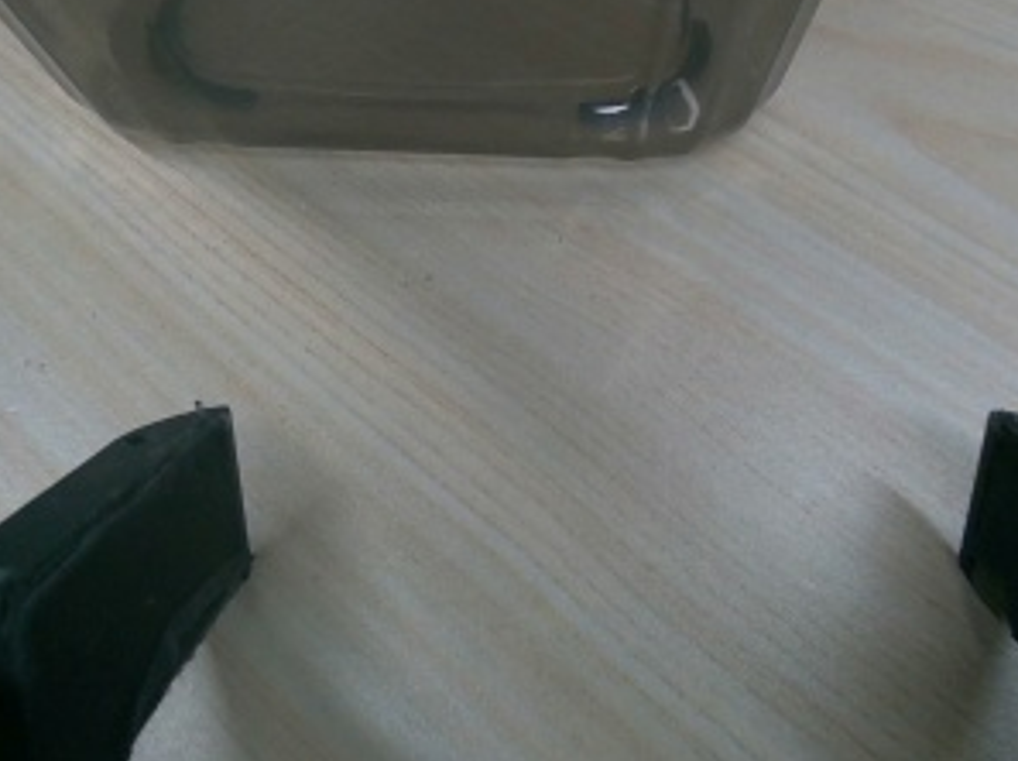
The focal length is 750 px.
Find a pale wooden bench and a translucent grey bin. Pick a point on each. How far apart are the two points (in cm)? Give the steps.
Pale wooden bench: at (532, 437), depth ≈ 10.6 cm
Translucent grey bin: at (395, 59), depth ≈ 14.0 cm
Difference in the image plane ≈ 7.3 cm
Depth difference = 14.0 - 10.6 = 3.4 cm
Straight-line distance = sqrt(difference in the image plane^2 + depth difference^2) = sqrt(7.3^2 + 3.4^2) = 8.1 cm
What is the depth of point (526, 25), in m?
0.14
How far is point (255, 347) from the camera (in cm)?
11.3
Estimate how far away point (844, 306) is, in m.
0.12
